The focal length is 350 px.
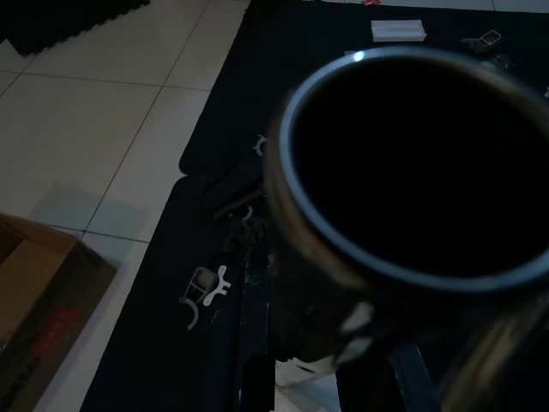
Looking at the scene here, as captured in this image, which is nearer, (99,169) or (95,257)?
(95,257)

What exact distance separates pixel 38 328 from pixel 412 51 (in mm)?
713

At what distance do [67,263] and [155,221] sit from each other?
237 millimetres

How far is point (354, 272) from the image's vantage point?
40 millimetres

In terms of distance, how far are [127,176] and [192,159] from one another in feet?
0.569

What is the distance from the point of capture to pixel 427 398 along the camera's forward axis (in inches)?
2.43

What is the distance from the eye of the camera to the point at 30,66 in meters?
1.143

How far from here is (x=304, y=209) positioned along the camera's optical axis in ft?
0.138

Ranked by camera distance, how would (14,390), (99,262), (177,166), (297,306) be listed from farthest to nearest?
(177,166) → (99,262) → (14,390) → (297,306)

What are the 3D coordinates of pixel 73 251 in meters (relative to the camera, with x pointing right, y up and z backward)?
(-0.371, -0.080, -0.606)

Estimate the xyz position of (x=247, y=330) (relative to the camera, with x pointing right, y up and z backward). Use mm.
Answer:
(-7, -25, -67)

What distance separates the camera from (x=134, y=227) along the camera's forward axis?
806mm

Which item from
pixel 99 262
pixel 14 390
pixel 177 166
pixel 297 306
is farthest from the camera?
pixel 177 166

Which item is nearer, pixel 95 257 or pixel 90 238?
pixel 95 257

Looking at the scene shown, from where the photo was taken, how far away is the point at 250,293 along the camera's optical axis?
0.239 ft

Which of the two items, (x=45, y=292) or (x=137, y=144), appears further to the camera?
(x=137, y=144)

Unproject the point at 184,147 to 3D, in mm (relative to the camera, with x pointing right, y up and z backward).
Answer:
(-262, 159, -926)

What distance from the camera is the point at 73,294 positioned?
0.631 meters

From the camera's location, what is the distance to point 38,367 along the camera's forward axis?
59.8 centimetres

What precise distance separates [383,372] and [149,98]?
1.116m

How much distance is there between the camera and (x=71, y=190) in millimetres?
870

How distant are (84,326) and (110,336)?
0.199 feet

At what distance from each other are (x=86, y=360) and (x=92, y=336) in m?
0.046
